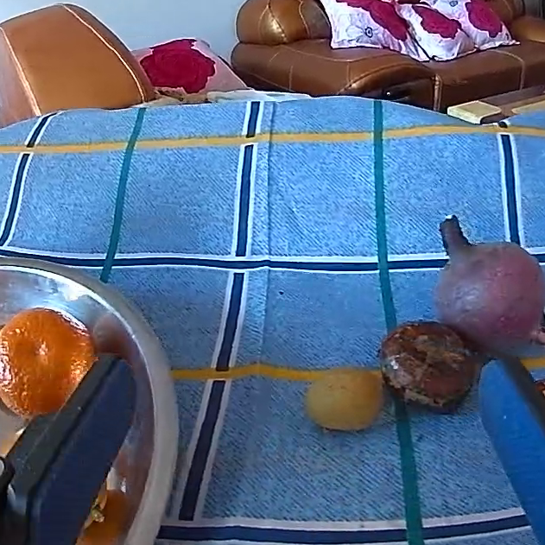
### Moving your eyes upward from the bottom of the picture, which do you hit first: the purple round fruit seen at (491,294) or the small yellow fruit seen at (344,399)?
The small yellow fruit

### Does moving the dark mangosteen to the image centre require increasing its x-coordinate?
No

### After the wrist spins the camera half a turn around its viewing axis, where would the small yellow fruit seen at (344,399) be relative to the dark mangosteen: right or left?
Right

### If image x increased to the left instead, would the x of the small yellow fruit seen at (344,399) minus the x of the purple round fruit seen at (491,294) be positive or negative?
Positive

